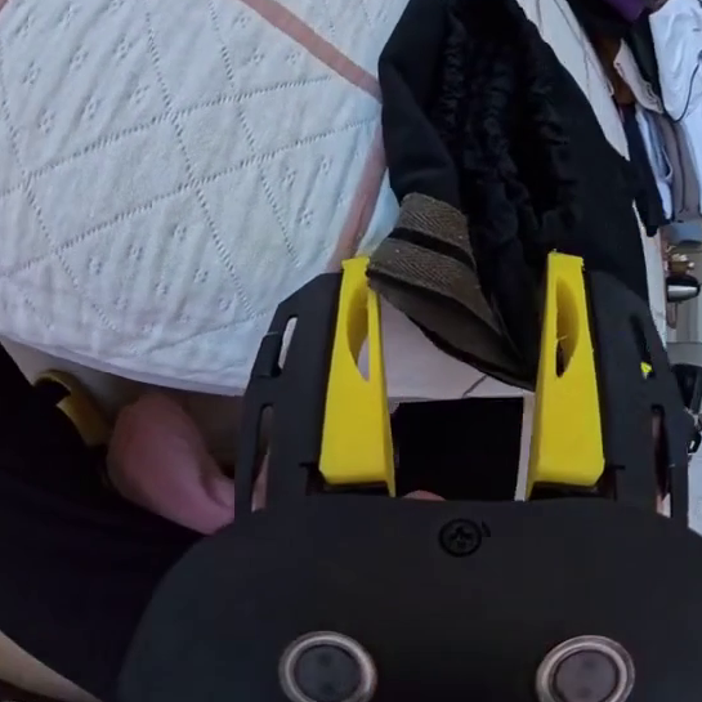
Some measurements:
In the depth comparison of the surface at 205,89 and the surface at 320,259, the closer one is the surface at 205,89.
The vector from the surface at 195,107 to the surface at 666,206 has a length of 111.9 centimetres.
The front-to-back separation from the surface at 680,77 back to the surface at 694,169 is 11.6 centimetres.
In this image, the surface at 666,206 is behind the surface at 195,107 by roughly 54.6 centimetres.
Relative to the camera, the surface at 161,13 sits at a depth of 10.7 centimetres.
